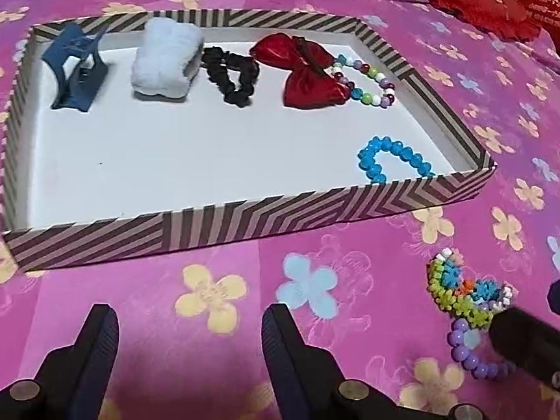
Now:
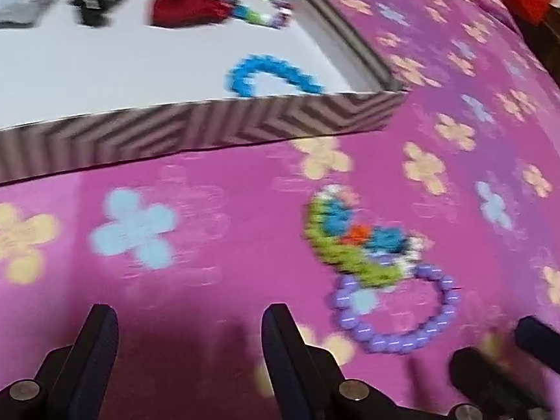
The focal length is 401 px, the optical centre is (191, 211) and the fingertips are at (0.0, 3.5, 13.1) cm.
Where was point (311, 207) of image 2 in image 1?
[433, 267]
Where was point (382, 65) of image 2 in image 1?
[477, 144]
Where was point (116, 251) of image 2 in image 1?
[295, 305]
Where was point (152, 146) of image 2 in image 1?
[317, 220]
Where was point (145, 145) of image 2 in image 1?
[312, 219]
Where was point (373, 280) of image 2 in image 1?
[478, 322]
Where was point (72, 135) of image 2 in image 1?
[258, 213]
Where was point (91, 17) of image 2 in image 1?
[238, 97]
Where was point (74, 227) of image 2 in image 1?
[259, 286]
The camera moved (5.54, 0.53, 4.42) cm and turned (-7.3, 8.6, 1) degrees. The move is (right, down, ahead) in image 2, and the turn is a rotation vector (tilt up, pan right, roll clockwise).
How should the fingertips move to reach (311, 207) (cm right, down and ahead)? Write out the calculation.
Match in image 1: (433, 267)
Lens distortion: too large to triangulate
Depth by eye ≈ 18.6 cm
Right of the camera = (x - centre x) · depth / focal length = (311 - 191) · 18.6 / 401 = 5.6 cm
Down from the camera = (y - centre y) · depth / focal length = (207 - 211) · 18.6 / 401 = -0.2 cm
From the fingertips = (right, down, depth) - fingertips = (5.6, -0.2, 18.6) - (0.0, 3.5, 13.1) = (5.6, -3.7, 5.5) cm
Between the fingers? no
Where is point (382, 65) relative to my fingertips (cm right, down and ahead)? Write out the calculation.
Match in image 1: (477, 144)
Lens distortion: too large to triangulate
Depth by eye ≈ 22.5 cm
Right of the camera ≈ 12.3 cm
Down from the camera ≈ -9.5 cm
From the fingertips = (right, down, depth) - fingertips = (12.3, -9.5, 22.5) - (0.0, 3.5, 13.1) = (12.3, -13.0, 9.4) cm
Between the fingers? no
